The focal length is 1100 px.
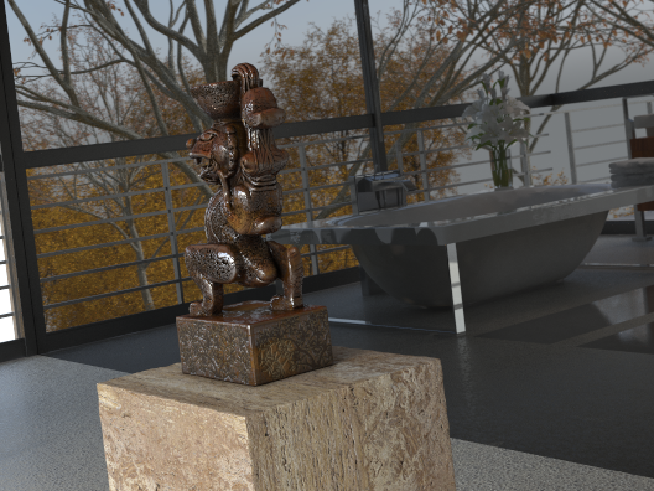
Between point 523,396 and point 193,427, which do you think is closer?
point 193,427

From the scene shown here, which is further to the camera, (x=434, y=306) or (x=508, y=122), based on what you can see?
(x=434, y=306)

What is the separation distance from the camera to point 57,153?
5.26m

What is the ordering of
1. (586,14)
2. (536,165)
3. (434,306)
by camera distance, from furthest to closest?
1. (434,306)
2. (536,165)
3. (586,14)

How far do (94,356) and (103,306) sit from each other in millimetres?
293

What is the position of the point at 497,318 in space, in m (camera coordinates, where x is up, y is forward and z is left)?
(-0.21, 3.27, -0.49)

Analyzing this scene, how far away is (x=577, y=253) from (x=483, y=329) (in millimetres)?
429

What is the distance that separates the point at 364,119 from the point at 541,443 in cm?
113

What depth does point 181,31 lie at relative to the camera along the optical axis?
429 cm

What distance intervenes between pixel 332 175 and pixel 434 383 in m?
2.44

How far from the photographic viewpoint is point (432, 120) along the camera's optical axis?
10.9 feet

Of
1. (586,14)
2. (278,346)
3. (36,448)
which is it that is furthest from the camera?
(36,448)

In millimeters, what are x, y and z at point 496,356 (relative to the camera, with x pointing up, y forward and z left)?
(-321, 3294, -490)

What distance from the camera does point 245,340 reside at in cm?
128

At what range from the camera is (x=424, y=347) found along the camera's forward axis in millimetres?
3518

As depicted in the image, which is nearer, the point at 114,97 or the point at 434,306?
the point at 434,306

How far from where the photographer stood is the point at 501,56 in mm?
3098

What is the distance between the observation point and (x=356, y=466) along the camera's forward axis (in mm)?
1243

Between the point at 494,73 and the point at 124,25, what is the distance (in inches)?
80.7

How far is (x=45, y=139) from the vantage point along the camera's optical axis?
5346 millimetres

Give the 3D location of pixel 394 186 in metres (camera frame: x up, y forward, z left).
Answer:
(0.19, 3.50, -0.21)

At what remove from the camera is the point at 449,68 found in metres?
3.25

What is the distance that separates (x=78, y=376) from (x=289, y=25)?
2151 mm
